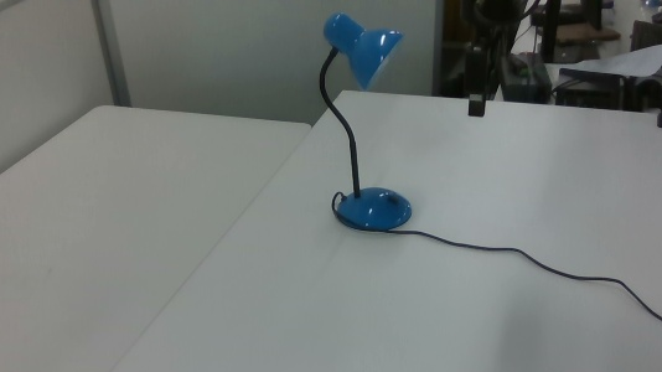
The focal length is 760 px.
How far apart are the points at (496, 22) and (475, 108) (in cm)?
11.3
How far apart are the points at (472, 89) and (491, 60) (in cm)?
4.9
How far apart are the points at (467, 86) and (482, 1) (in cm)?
10.2
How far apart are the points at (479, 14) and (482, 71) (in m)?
0.07
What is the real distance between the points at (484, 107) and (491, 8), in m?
0.13
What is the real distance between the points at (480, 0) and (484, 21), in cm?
2.6
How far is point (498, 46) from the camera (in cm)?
97.9
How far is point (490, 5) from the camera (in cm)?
93.5
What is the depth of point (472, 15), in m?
0.95
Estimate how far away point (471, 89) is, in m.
0.98
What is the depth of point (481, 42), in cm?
96.8
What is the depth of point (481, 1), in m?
0.94
